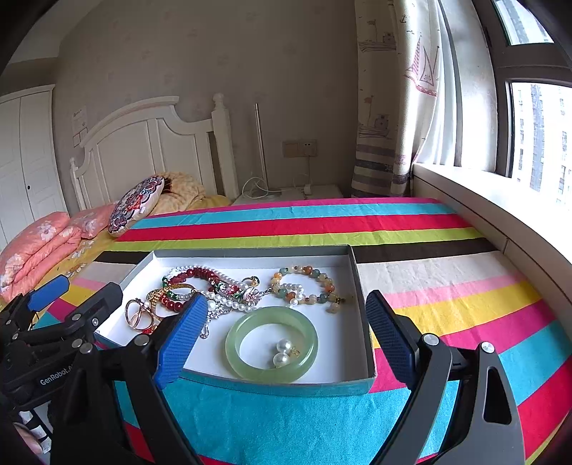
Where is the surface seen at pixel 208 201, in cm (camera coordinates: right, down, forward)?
(-40.1, -17.8, 106.1)

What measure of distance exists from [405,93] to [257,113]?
27.07 inches

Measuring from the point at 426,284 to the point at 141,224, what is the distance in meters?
0.646

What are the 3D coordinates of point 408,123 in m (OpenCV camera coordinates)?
(0.328, -0.306, 0.474)

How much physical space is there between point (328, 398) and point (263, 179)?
3.468 ft

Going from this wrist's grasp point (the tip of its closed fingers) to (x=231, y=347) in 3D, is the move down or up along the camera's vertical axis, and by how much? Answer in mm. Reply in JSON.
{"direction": "down", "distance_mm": 55}

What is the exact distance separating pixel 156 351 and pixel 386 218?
41.6 centimetres

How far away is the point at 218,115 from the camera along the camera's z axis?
37.84 inches

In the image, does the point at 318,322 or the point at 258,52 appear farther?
the point at 258,52

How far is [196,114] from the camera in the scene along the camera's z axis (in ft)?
3.307

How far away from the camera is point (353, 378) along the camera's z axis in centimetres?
14.0

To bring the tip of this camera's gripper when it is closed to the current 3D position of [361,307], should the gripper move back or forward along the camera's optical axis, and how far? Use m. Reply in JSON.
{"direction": "forward", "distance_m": 0.052}

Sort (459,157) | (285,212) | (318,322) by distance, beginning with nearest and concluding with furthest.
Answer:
(318,322) → (285,212) → (459,157)

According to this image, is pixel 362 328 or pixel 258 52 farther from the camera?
pixel 258 52

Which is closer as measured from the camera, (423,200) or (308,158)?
(423,200)

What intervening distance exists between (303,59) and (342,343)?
3.889 ft

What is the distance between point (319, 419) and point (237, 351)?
0.086 metres

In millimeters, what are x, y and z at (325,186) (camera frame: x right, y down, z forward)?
(198, -257, 1110)

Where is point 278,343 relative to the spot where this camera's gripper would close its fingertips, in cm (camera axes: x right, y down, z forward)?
(-0.9, 5.8, 5.2)

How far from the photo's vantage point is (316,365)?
159mm

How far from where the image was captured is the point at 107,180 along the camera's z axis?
118.3cm

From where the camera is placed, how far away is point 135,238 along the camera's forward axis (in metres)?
0.433

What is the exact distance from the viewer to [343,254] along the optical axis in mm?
263

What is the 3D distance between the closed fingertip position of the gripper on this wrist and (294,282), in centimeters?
12.7

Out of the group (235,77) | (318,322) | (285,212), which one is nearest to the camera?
(318,322)

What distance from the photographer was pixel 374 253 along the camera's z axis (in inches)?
11.61

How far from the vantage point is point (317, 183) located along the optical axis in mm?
1146
